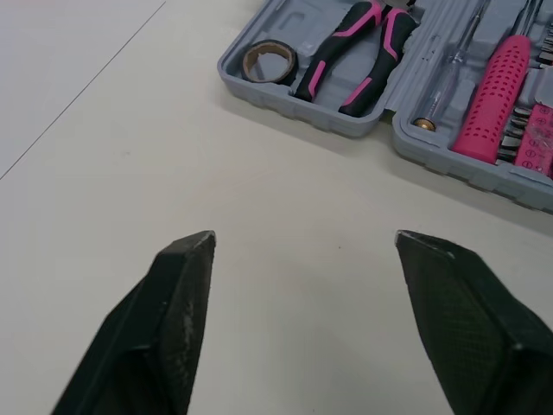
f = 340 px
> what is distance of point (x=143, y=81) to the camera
approx. 26.4 centimetres
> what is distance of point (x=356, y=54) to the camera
approx. 23.7 centimetres
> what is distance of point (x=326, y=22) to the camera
approx. 25.3 centimetres
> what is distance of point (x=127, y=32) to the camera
approx. 29.3 centimetres
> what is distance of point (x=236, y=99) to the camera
approx. 24.4 centimetres
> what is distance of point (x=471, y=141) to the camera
approx. 18.9 centimetres
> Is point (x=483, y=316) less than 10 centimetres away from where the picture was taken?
yes
